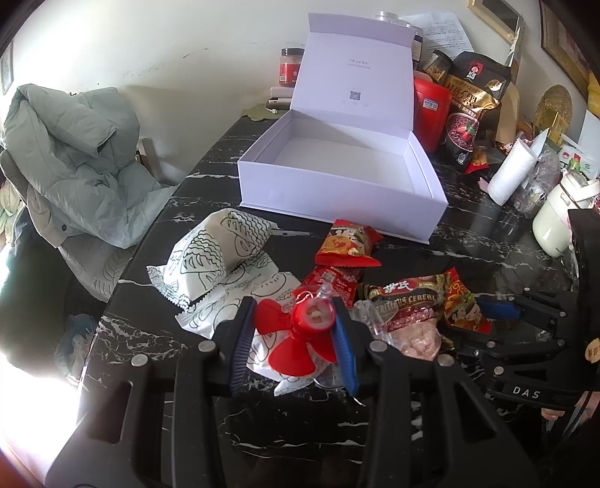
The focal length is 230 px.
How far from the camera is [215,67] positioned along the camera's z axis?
0.50 meters

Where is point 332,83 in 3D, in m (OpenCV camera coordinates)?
(0.071, -0.289, 0.349)

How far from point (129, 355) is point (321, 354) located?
158 mm

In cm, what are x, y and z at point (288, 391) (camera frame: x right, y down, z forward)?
(-0.3, 9.1, 11.9)

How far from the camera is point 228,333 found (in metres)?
0.09

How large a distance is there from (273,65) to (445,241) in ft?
1.95

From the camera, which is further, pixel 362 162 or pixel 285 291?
pixel 362 162

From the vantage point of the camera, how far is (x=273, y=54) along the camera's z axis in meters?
0.47

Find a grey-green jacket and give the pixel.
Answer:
(75,158)

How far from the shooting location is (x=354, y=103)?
0.35m

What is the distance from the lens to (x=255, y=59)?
0.48 m

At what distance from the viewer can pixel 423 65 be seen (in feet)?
1.22

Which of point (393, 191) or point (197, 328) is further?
point (393, 191)

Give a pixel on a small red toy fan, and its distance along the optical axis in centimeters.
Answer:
(296, 327), 10.0 centimeters

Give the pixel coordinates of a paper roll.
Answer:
(510, 173)

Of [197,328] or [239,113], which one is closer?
[197,328]

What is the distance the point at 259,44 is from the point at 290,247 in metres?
0.59

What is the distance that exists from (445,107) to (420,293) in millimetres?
414

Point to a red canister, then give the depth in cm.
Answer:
(431, 109), 33.1 cm

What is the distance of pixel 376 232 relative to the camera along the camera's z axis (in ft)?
0.72

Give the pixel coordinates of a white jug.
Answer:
(555,218)

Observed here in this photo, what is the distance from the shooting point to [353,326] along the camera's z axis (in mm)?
91

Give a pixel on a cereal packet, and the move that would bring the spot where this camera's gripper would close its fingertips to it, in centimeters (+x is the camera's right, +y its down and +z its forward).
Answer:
[405,304], offset (7.1, 0.5, -0.2)
